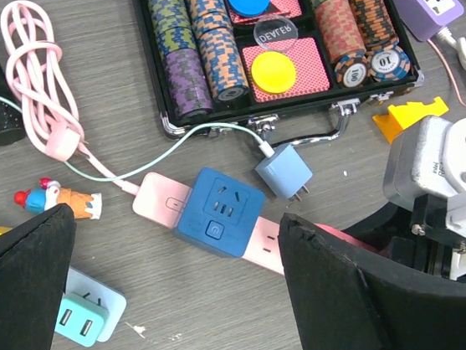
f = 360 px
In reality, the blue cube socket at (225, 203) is 2.3 inches wide.
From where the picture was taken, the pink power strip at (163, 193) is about 13.9 inches away.
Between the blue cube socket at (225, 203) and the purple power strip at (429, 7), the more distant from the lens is the purple power strip.
